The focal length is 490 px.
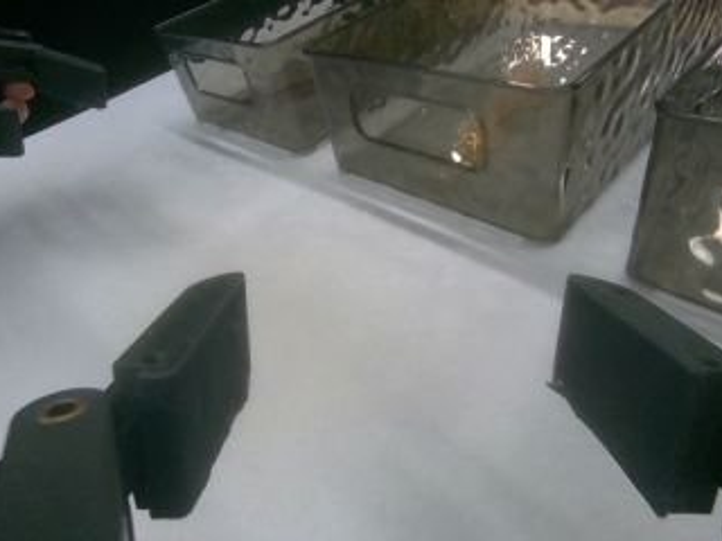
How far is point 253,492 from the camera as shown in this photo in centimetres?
17.1

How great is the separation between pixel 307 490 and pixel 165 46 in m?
0.351

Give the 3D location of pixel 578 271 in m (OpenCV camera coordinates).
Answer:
(0.095, 0.000, 0.215)

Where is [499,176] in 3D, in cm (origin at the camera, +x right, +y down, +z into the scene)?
(6.2, -4.2, 22.0)

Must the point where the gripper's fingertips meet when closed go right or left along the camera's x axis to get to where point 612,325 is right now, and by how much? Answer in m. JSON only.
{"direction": "right", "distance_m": 0.034}

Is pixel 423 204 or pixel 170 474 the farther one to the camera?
pixel 423 204

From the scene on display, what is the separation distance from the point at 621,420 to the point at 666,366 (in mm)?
15

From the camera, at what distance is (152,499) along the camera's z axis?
67 mm

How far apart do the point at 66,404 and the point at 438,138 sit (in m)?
0.283

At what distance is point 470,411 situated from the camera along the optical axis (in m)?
0.177

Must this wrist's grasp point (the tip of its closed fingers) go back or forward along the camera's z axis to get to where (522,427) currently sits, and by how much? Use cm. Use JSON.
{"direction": "forward", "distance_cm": 5.7}

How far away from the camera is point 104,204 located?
0.345m

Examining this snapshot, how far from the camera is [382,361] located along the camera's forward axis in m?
0.201

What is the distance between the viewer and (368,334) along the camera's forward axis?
213 millimetres

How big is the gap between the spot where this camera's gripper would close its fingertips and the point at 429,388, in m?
0.087

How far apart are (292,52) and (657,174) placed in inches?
8.52

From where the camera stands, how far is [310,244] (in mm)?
267

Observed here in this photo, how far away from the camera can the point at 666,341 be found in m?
0.072

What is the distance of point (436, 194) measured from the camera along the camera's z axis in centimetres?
26.0

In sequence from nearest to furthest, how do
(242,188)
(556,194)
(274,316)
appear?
(556,194)
(274,316)
(242,188)

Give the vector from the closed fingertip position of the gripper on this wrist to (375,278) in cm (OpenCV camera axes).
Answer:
(-0.1, -0.3, 12.5)

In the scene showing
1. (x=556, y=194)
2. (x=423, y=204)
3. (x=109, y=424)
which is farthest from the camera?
(x=423, y=204)

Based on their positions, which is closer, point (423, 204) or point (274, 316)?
point (274, 316)

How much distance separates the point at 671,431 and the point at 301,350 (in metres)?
0.161

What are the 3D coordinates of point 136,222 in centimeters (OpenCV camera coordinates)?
(-14.7, -3.2, 32.0)

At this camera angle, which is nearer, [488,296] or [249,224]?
[488,296]

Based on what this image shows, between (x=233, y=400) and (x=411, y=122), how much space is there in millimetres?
286
